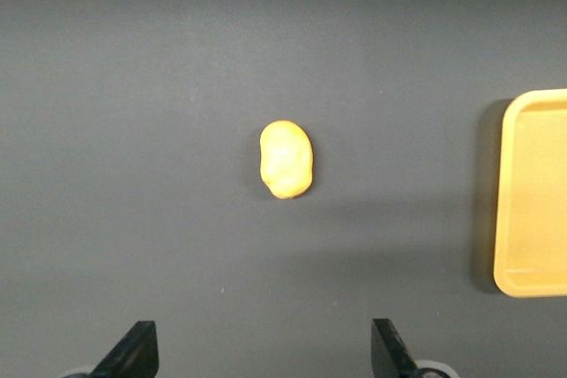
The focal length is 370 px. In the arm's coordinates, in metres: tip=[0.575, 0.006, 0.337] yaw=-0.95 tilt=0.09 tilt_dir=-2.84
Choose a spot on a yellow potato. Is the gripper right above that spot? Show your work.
Yellow potato: pixel (287, 157)
Spot straight below the gripper: (288, 206)
Error right in the picture: about 0.002 m
Error up in the picture: about 0.068 m
Picture right, in the arm's axes = (cos(yaw), sin(yaw)) = (cos(-0.95), sin(-0.95)) = (0.582, -0.813)
Picture up, in the arm's axes = (-sin(yaw), cos(yaw)) = (0.813, 0.582)
Move = error right * picture right + error up * picture up = 0.002 * (0.582, -0.813) + 0.068 * (0.813, 0.582) = (0.056, 0.038) m
New position = tip + move = (0.575, 0.006) + (0.056, 0.038) = (0.631, 0.044) m
Distance to move = sqrt(0.056^2 + 0.038^2) = 0.068 m
Lined up (within 0.02 m)? 0.068 >= 0.02, so no
